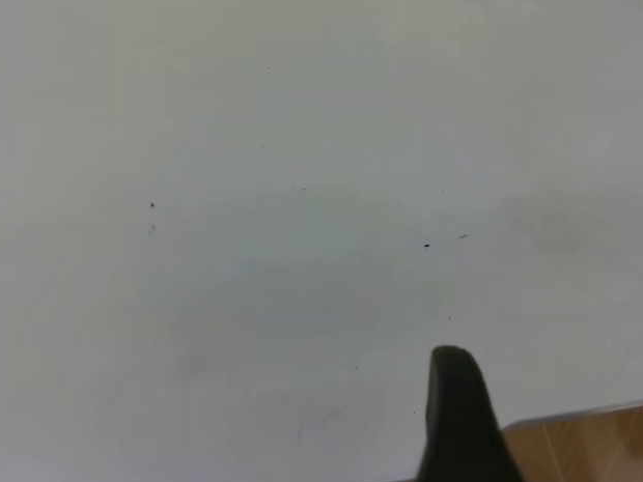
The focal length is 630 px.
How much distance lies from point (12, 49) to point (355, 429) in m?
0.44

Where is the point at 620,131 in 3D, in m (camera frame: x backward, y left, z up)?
(-0.508, -0.238, 0.088)

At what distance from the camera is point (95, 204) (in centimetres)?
49.4

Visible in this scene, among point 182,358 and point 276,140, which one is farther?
point 276,140

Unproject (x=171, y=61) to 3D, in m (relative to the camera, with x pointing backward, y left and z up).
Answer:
(-0.555, 0.129, 0.155)

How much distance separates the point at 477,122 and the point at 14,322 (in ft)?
1.25

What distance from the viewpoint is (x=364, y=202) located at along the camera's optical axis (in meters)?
0.49

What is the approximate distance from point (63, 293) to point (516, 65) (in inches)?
15.93

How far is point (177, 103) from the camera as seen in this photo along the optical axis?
535 mm

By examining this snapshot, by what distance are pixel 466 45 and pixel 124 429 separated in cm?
41.0

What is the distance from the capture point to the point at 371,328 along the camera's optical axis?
0.44 metres

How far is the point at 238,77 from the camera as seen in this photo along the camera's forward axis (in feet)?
1.79

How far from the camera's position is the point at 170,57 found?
557 mm

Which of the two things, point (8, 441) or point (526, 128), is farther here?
point (526, 128)

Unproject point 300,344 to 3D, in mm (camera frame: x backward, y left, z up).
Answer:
(-438, 15, -72)

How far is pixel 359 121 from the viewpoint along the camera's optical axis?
1.711 ft

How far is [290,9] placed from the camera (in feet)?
1.90

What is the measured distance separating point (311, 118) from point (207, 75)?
0.330 feet

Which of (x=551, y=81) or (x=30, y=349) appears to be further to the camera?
(x=551, y=81)

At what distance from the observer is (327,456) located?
405 mm

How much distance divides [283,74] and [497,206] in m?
0.21
